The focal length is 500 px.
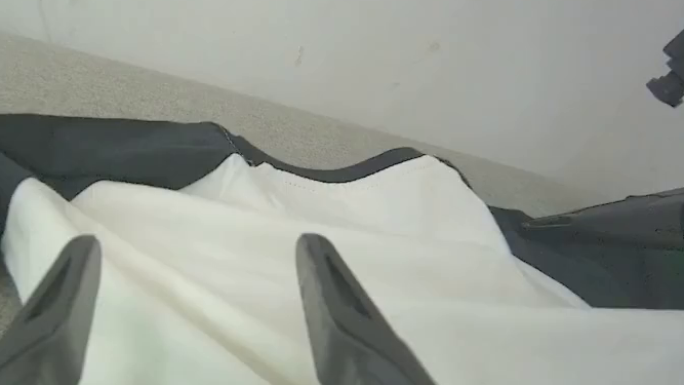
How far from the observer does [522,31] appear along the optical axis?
0.54m

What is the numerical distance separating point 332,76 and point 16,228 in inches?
16.71

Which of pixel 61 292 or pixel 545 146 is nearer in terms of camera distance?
pixel 61 292

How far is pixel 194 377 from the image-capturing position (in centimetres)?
15.1

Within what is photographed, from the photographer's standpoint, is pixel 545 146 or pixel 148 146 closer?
pixel 148 146

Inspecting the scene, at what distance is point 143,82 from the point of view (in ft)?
1.09

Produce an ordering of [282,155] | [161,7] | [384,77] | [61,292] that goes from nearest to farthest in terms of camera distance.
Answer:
[61,292], [282,155], [161,7], [384,77]

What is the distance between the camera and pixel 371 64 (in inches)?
21.33

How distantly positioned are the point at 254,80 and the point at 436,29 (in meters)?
0.19

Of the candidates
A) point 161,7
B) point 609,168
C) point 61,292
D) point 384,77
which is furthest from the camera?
point 609,168

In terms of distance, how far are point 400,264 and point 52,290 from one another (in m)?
0.17

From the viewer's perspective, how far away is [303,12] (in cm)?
49.7

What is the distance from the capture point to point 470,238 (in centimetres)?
27.0

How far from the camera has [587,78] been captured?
589mm

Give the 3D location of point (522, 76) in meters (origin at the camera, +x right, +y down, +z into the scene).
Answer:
(0.183, -0.121, 0.578)

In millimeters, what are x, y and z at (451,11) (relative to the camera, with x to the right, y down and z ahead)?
(103, -175, 520)

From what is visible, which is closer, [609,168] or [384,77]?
[384,77]

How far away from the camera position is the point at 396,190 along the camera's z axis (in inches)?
11.51

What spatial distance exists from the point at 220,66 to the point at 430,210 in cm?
32.2

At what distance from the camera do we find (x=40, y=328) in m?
0.07

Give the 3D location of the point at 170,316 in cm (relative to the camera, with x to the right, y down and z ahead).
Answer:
(-5.4, 4.0, 15.7)

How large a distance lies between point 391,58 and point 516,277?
1.116 feet

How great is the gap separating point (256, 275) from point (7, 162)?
10.5 centimetres
